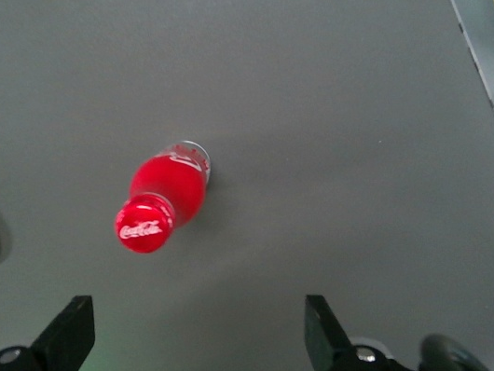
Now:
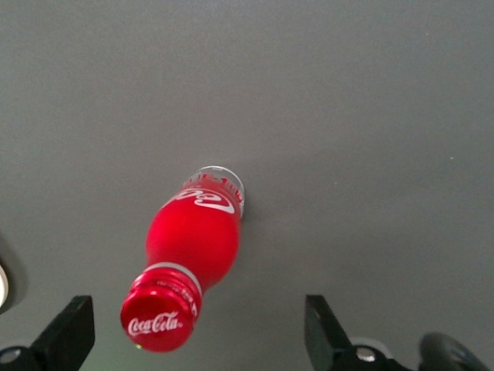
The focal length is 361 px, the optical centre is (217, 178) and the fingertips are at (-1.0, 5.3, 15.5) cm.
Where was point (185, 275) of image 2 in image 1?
[163, 200]
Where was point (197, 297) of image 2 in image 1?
[172, 217]
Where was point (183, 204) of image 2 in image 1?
[160, 159]
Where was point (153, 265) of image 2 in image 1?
[139, 193]
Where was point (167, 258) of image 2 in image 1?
[150, 190]
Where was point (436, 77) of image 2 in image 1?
[369, 74]
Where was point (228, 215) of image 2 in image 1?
[197, 171]
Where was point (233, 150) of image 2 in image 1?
[202, 128]
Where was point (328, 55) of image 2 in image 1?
[284, 51]
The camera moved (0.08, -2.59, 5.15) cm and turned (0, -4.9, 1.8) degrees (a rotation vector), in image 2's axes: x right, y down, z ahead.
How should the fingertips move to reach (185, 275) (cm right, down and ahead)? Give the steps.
Same point in image 1: (163, 200)
Lens distortion: small
With the camera's turn undone = (163, 200) rotated by (0, 4.9, -1.8) degrees = (195, 201)
Parallax in y = 201 - 275 = -74 px
Pixels from centre = 201 - 178 = 23 px
Depth = (focal length * move down - pixels from centre * move ahead) / parallax = (361 * (-2.59) - 23 * 5.15) / (-74) = (-934.99 - 118.45) / (-74) = -1053.44 / (-74) = 14.2 cm
Right of the camera = (x - centre x) * depth / focal length = (185 - 217) * 14.2 / 361 = -1.3 cm
Down from the camera = (y - centre y) * depth / focal length = (275 - 178) * 14.2 / 361 = 3.8 cm
From the fingertips = (right, down, depth) - fingertips = (-1.3, 3.8, 14.2) - (-1.0, 5.3, 15.5) = (-0.3, -1.5, -1.3) cm
Would closing now pinch that exact spot? maybe
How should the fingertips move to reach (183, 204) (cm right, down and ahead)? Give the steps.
Same point in image 1: (160, 159)
Lens distortion: small
With the camera's turn undone = (160, 159) rotated by (0, 4.9, -1.8) degrees = (191, 160)
Parallax in y = 160 - 204 = -44 px
Pixels from centre = 160 - 178 = -18 px
Depth = (focal length * move down - pixels from centre * move ahead) / parallax = (361 * (-2.59) - (-18) * 5.15) / (-44) = (-934.99 - (-92.7)) / (-44) = -842.29 / (-44) = 19.1 cm
Right of the camera = (x - centre x) * depth / focal length = (183 - 217) * 19.1 / 361 = -1.8 cm
Down from the camera = (y - centre y) * depth / focal length = (204 - 178) * 19.1 / 361 = 1.4 cm
From the fingertips = (right, down, depth) - fingertips = (-1.8, 1.4, 19.1) - (-1.0, 5.3, 15.5) = (-0.8, -3.9, 3.6) cm
Would closing now pinch that exact spot? no
